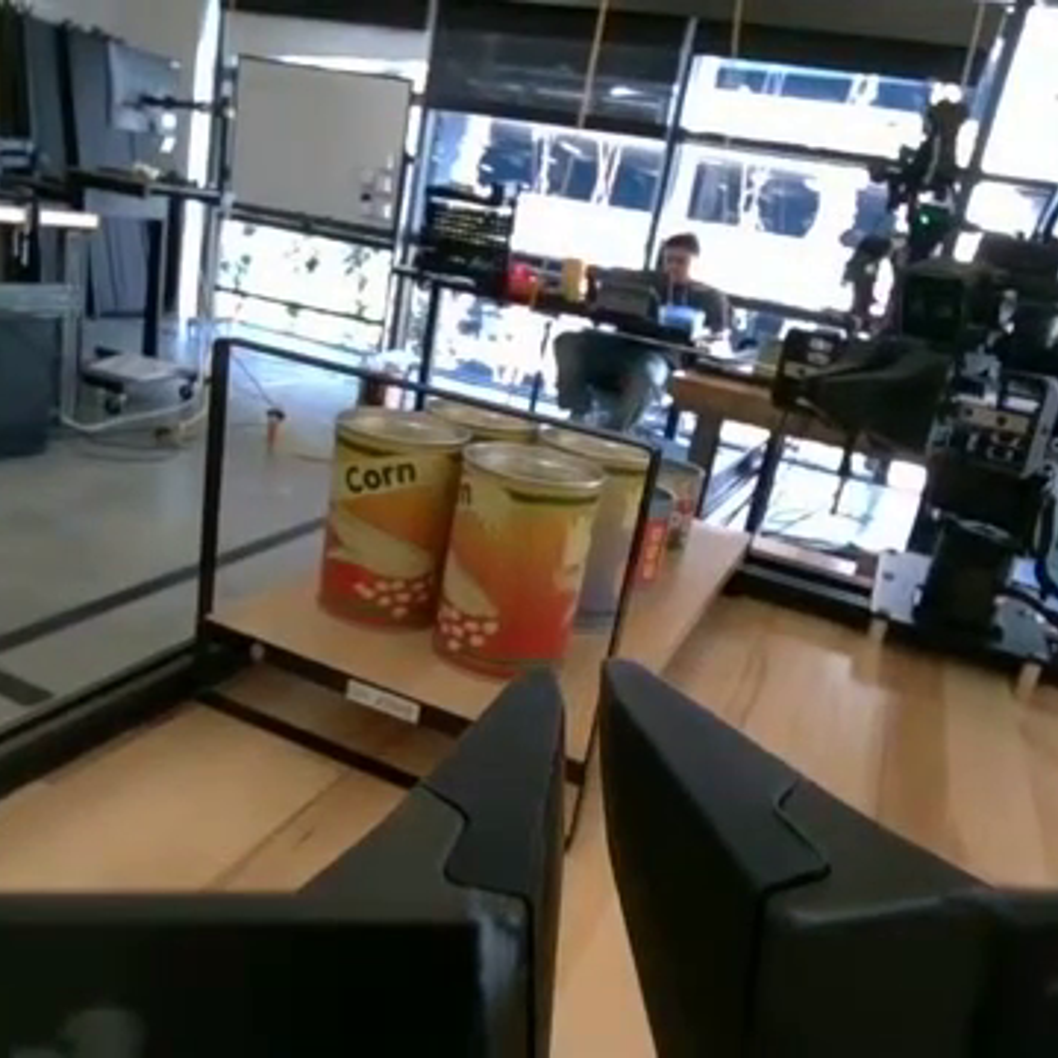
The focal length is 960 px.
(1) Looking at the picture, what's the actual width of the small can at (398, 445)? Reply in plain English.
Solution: Looks like 5.8 centimeters.
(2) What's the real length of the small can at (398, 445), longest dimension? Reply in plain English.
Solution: 10.4 centimeters or so.
